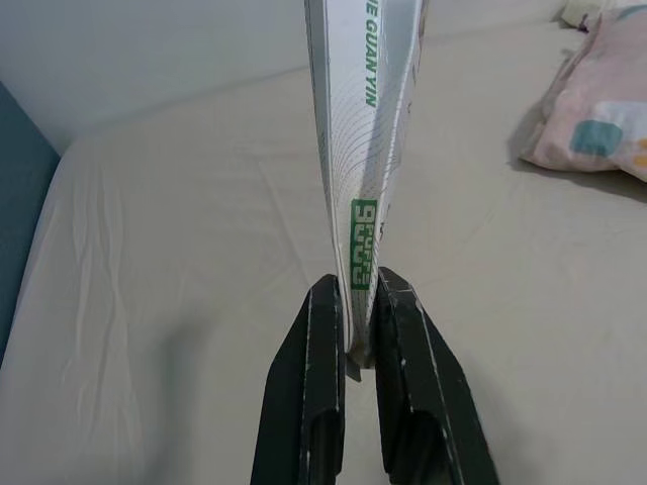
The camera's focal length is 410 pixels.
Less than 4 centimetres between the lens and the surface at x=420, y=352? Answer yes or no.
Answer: no
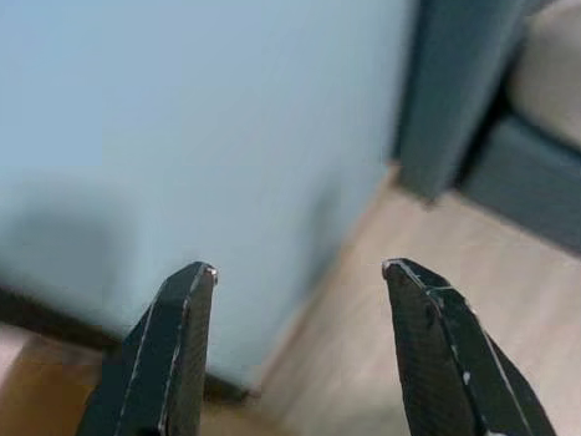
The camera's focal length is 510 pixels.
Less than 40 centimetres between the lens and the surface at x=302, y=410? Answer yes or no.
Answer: no
